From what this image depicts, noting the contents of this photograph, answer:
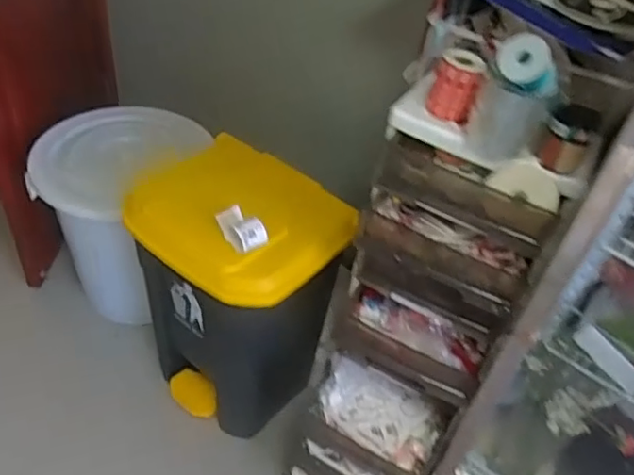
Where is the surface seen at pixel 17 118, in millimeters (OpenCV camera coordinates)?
(-820, -327, 1634)

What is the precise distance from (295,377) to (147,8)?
4.948 feet

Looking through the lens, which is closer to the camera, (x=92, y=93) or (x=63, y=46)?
(x=63, y=46)

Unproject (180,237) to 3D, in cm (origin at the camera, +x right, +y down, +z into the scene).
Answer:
(-28.4, -0.1, 124.1)

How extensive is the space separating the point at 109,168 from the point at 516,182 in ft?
3.768

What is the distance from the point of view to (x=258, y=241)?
3.846ft

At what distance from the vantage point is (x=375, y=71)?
2010mm

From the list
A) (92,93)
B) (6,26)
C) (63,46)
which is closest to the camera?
(6,26)

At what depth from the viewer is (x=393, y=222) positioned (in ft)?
3.414

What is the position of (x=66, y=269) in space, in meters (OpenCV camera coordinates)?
(-0.773, 0.098, 1.842)

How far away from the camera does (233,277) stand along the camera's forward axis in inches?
47.21

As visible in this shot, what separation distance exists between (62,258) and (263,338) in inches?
30.57

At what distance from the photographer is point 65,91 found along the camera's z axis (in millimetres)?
1974

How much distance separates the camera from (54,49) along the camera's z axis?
6.065 feet

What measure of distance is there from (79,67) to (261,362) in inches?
50.81

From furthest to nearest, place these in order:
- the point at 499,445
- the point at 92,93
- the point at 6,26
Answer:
the point at 92,93 > the point at 6,26 > the point at 499,445

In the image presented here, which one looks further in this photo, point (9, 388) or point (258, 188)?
point (9, 388)

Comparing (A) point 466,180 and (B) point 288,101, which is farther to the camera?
(B) point 288,101

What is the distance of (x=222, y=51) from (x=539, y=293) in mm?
1704

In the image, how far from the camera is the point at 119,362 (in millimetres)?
1819

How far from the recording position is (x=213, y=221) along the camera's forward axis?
1.253m

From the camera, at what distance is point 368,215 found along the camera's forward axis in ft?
3.482

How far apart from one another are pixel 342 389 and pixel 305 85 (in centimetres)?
124.9
